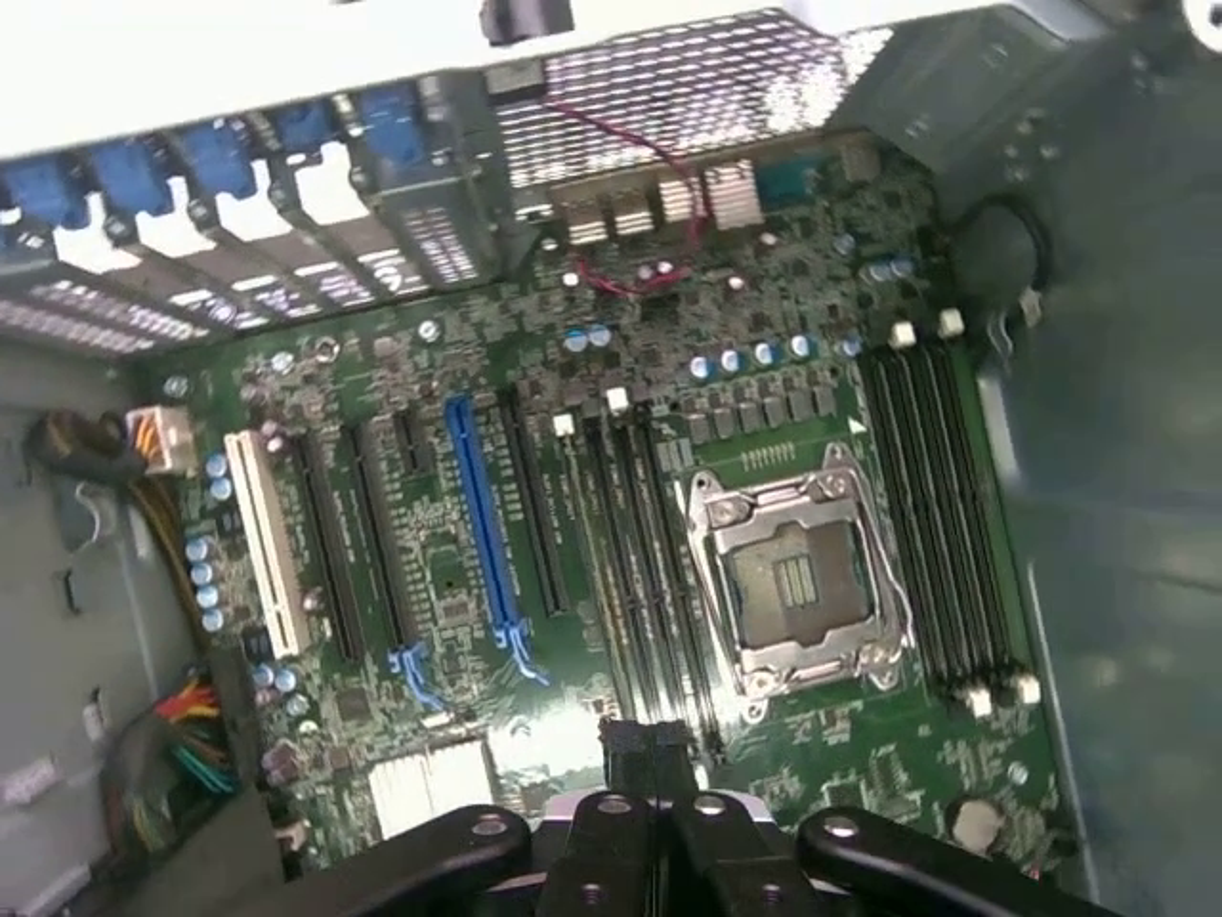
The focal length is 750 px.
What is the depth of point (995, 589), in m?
0.305
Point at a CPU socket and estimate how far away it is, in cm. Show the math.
Pixel: (804, 593)
Edges: (780, 480), (821, 682)
Span in pixels = √((821 − 780)² + (682 − 480)²) = 206 px
Physical span ≈ 8.3 cm
Distance from the camera = focal length × physical span ÷ span in pixels = 750 × 8.3 ÷ 206 = 30.2 cm
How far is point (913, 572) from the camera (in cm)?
30.4
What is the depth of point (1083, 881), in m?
0.309
